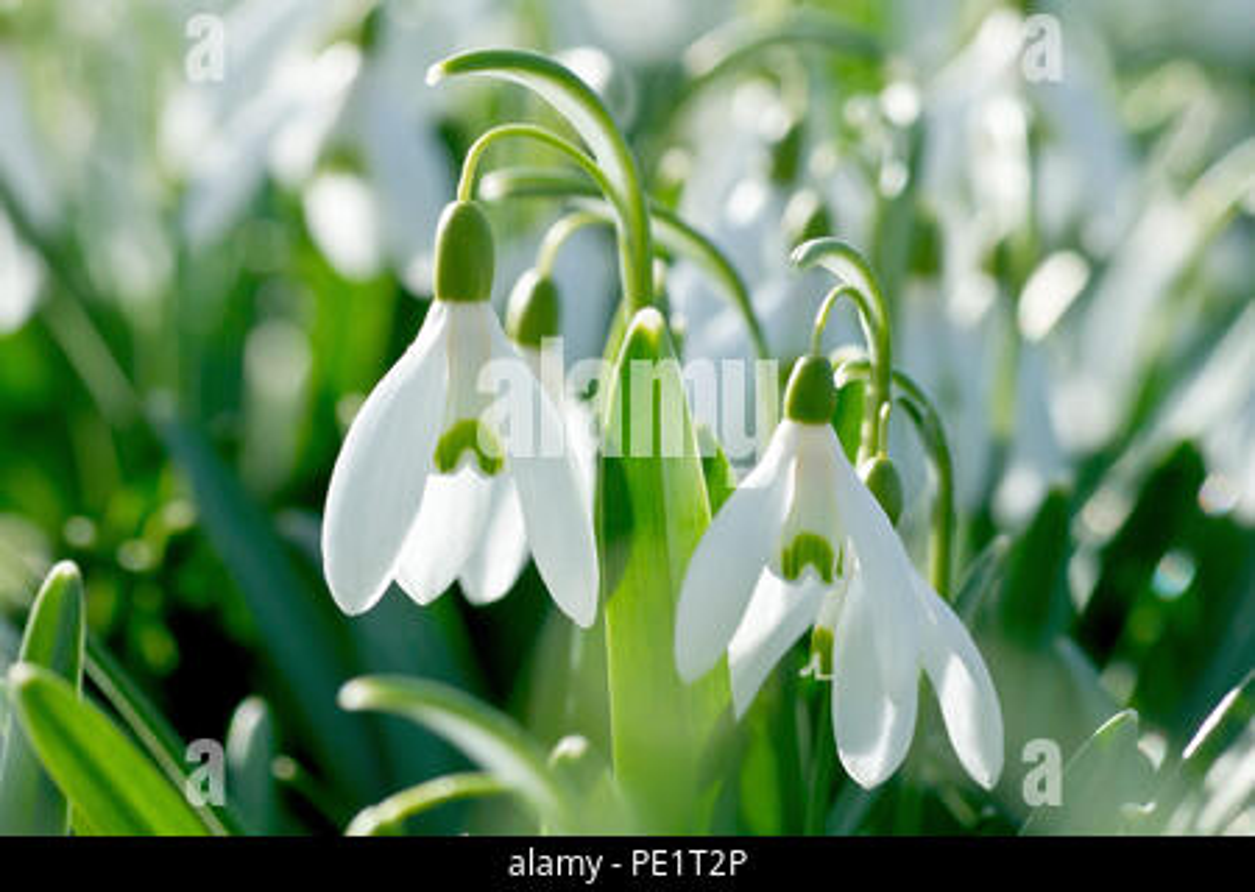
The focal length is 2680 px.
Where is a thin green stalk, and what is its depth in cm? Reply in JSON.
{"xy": [665, 235], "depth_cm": 20.7}
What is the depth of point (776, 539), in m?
0.176
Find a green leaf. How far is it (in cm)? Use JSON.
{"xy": [653, 578], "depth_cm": 18.8}
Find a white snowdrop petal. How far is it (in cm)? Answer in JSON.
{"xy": [383, 472], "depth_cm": 17.6}
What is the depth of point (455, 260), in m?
0.177
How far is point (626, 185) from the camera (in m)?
0.185
